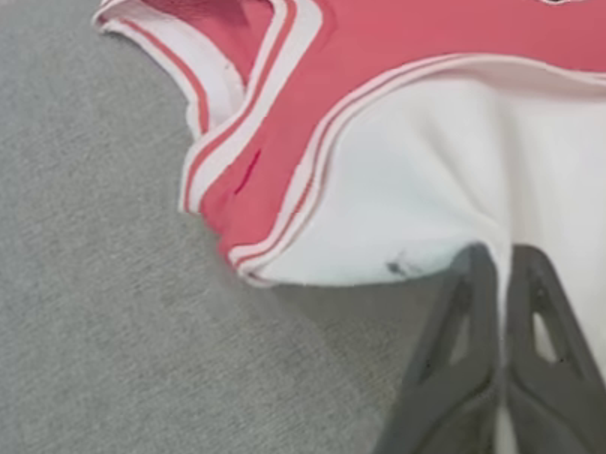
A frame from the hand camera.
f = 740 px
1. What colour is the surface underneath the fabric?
Grey
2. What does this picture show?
A dark gripper is holding up a fold of a red and white garment with striped trim that lies on a plain grey surface.
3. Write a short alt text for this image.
A robot gripper pinching a piece of red and white clothing.
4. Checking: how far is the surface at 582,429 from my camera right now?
approx. 7.1 cm
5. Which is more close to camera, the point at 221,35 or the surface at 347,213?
the surface at 347,213
